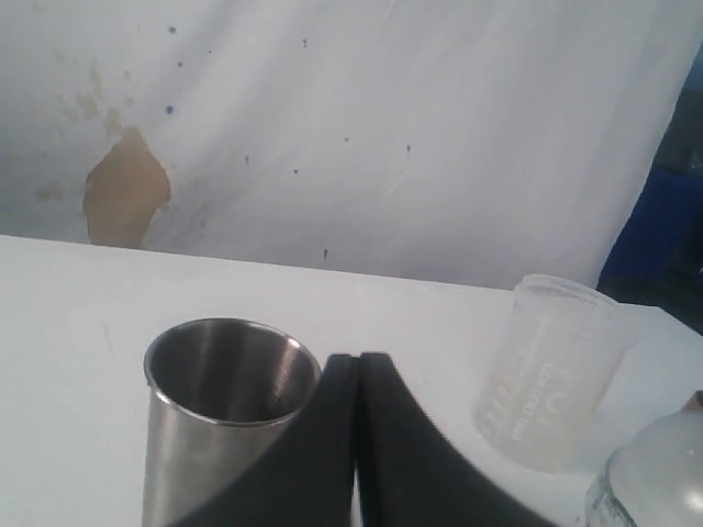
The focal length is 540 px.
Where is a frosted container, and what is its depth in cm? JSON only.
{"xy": [569, 334], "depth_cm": 41.4}
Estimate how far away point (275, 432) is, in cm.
24.6
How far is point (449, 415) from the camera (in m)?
0.504
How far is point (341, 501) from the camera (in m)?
0.065
